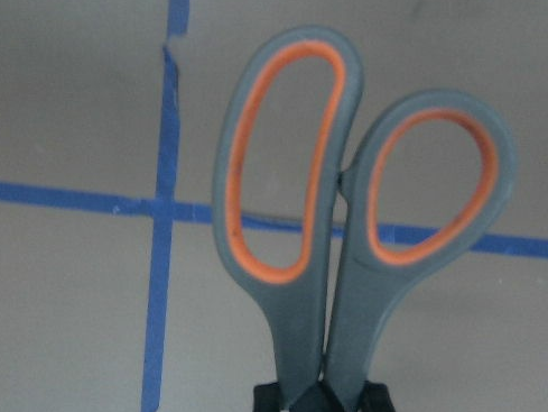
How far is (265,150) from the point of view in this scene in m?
0.260

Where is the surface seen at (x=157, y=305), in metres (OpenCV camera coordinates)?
(-0.061, 0.052, 0.270)

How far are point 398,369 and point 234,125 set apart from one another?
6.05 inches

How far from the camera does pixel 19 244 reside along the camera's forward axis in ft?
0.879

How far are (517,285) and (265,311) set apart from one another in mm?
174

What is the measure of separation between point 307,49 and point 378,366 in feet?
0.535

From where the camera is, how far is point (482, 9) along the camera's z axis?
25.1 centimetres

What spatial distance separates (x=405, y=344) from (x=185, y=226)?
129mm

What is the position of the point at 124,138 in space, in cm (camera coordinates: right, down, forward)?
(-7.4, -3.3, 26.1)

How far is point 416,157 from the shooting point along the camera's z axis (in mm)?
259

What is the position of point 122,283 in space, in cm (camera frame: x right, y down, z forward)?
(-7.8, 4.0, 26.9)

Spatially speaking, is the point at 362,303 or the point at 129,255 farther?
the point at 129,255

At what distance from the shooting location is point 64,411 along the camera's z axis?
10.91 inches

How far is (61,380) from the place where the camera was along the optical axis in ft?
0.903

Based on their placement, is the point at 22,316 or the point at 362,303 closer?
the point at 362,303

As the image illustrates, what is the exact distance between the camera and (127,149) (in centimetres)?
26.2

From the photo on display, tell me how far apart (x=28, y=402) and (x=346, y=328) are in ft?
0.709

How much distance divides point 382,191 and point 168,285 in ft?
0.392

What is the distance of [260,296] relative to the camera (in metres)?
0.145

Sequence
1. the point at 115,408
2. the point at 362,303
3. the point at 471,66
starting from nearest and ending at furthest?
the point at 362,303, the point at 471,66, the point at 115,408

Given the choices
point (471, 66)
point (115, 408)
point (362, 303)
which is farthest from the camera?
point (115, 408)

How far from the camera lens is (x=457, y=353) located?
26.8 centimetres

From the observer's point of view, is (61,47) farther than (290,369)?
Yes
